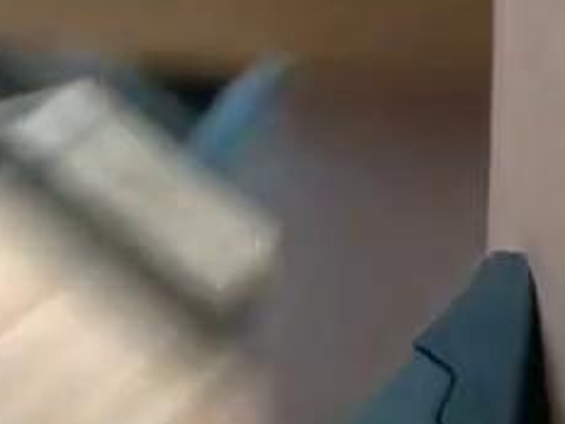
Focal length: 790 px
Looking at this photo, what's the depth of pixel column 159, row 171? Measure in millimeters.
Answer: 937 mm.
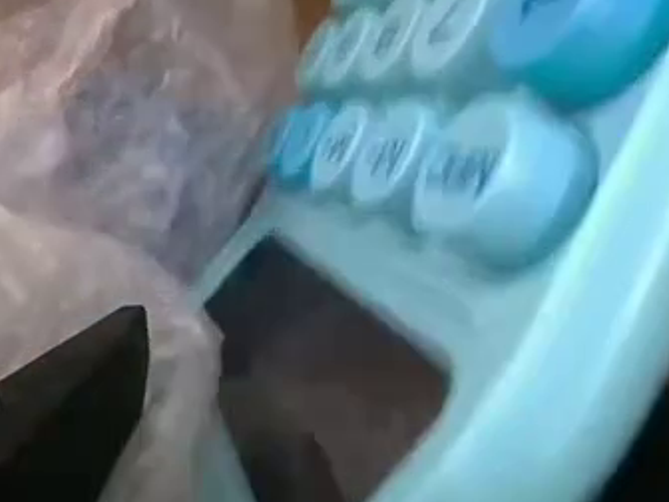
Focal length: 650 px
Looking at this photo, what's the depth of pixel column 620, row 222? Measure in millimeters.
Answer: 58 mm.
